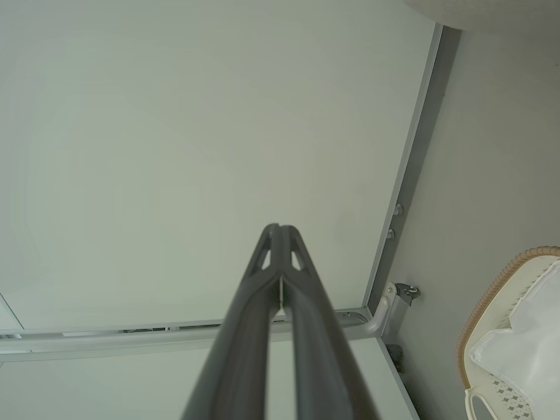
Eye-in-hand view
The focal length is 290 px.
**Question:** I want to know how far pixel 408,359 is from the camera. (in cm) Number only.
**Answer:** 88.2

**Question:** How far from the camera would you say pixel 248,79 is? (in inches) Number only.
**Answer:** 24.1

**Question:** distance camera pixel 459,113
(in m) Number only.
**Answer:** 0.652

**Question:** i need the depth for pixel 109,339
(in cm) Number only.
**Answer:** 86.0

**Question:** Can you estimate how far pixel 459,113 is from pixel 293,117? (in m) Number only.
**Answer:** 0.376

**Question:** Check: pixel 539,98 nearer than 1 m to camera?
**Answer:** yes

